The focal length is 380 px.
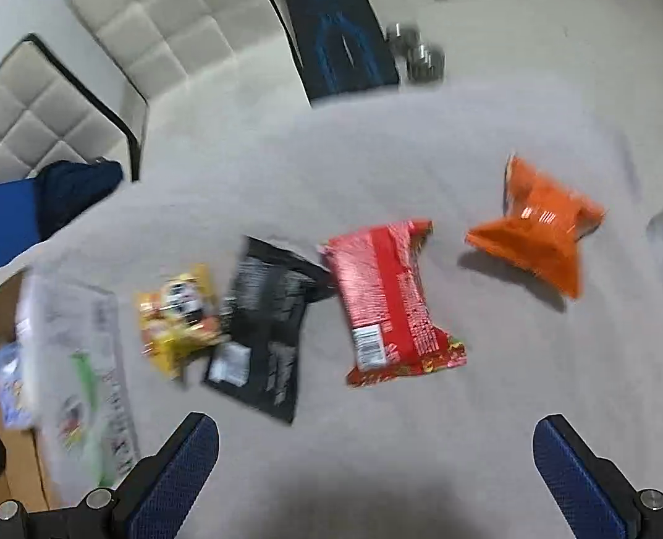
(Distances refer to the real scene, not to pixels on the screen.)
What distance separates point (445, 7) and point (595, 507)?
175.4 centimetres

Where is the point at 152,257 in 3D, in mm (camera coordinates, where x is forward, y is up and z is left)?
(326, 14, 166)

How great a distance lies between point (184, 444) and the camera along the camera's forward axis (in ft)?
0.294

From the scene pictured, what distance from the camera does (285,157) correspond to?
1.035 ft

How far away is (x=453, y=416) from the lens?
0.237 metres

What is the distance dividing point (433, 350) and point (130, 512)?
20.4cm

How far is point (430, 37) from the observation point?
124.5 centimetres

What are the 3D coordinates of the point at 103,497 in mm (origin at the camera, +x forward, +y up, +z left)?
(65, -50, 55)

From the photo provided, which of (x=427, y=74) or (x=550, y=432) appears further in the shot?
(x=427, y=74)

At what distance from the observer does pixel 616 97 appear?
3.316 feet

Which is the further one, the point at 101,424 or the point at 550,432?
the point at 101,424

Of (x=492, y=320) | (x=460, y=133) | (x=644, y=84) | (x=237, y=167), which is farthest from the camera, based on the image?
(x=644, y=84)

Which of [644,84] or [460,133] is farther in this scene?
[644,84]

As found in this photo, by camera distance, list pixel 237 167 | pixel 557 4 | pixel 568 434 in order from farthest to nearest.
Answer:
pixel 557 4, pixel 237 167, pixel 568 434

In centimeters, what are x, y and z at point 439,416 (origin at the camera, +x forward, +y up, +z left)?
(23.9, -10.0, -7.3)

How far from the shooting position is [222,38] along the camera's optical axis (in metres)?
0.779

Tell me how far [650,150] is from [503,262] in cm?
126.3

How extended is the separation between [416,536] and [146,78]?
41.14 inches

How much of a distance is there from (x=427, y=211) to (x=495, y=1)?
162.8 centimetres

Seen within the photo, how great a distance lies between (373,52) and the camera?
1111mm

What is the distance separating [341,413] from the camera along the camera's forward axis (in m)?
0.258

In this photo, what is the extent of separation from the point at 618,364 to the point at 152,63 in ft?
3.423

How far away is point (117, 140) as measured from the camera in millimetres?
851
